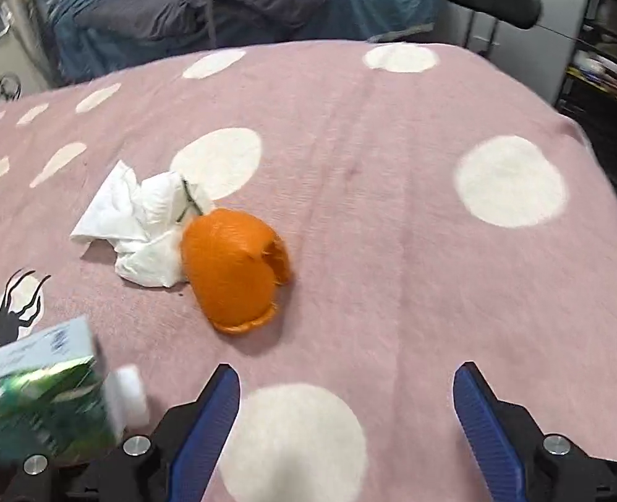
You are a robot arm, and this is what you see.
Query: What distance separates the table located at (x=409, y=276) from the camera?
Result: It's roughly 0.18 m from the lens.
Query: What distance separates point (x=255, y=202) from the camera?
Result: It's roughly 0.23 m from the lens.
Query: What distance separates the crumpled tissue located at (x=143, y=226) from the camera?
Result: It's roughly 0.21 m from the lens.
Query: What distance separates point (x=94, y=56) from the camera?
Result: It's roughly 1.39 m from the lens.
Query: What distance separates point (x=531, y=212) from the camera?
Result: It's roughly 0.18 m from the lens.
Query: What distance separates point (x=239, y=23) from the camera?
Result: It's roughly 0.67 m from the lens.
